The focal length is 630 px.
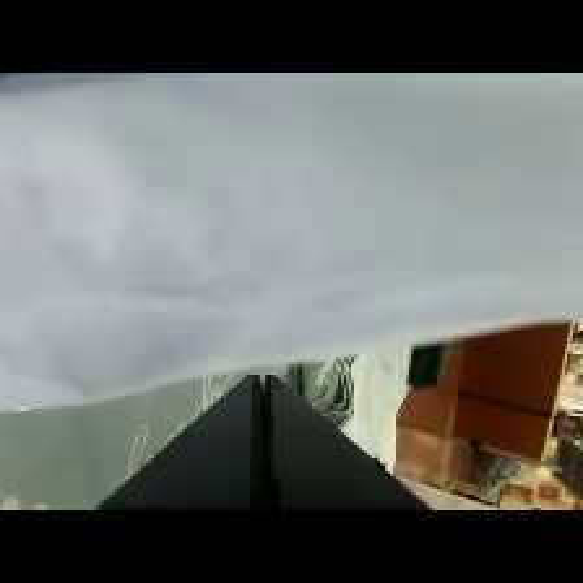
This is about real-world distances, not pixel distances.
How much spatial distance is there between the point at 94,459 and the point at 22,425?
53 millimetres

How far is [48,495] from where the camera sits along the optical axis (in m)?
0.278

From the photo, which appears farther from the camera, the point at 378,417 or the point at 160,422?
the point at 378,417

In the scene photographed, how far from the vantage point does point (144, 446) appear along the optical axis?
33.4 cm

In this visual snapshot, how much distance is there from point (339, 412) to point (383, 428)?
0.174 metres

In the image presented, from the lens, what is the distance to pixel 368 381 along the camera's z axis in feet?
2.090

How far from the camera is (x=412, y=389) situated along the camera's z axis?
0.805 meters

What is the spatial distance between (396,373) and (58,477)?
510 millimetres

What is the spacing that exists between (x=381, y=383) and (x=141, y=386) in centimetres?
40.9

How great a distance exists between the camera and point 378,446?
719mm

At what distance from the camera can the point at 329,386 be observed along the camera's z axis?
1.770ft

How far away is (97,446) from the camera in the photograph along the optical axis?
30.0 cm

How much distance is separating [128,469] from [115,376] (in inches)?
2.32

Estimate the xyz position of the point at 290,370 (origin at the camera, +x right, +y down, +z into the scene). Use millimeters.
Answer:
(14, 52, 470)

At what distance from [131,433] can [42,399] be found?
0.068 metres

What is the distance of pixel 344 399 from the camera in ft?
1.903

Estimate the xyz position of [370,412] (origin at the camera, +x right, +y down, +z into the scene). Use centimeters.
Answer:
(10.6, 11.8, 66.5)

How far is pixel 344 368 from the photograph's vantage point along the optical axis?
56.5 cm

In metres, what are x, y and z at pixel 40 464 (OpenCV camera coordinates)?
(-0.100, 0.071, 0.270)
